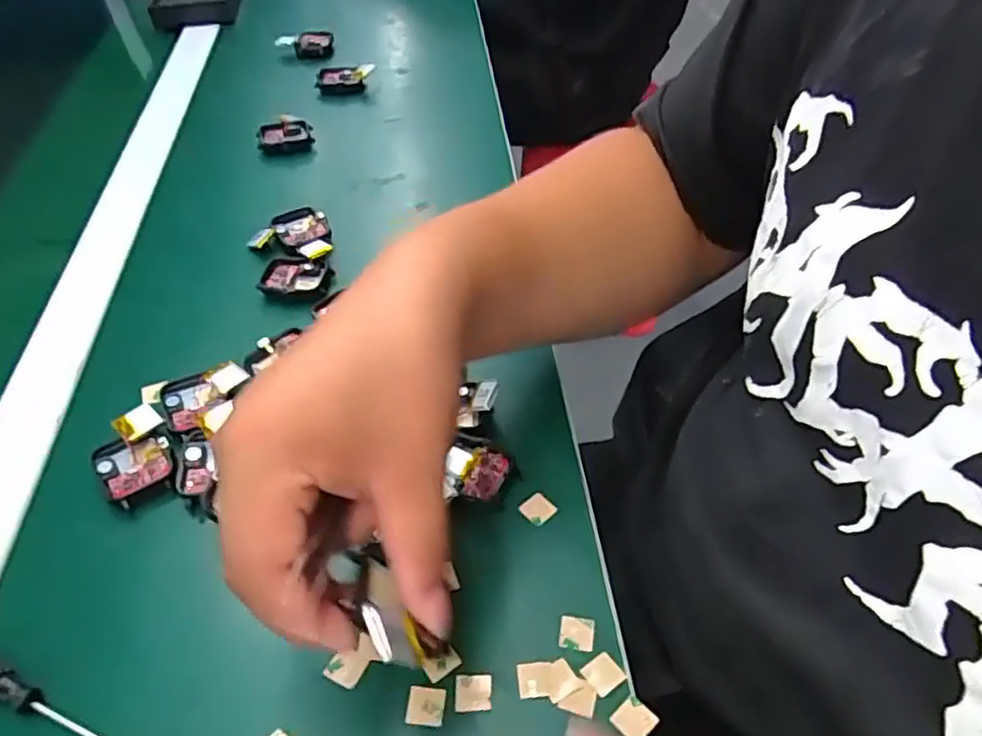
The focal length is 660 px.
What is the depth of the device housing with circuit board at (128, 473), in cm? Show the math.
Edge pixels: (101, 485), (173, 453)
Real size ≈ 4.3 cm
Size in the image = √((173 − 101)² + (485 − 453)²) = 79 px
Distance = focal length × real size ÷ size in the image = 660 × 4.3 ÷ 79 = 35.9 cm
